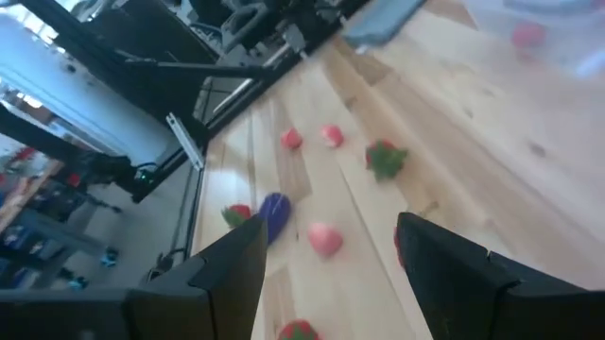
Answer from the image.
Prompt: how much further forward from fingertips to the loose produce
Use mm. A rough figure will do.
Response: approximately 154 millimetres

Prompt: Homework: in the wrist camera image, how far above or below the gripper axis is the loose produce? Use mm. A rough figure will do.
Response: 107 millimetres down

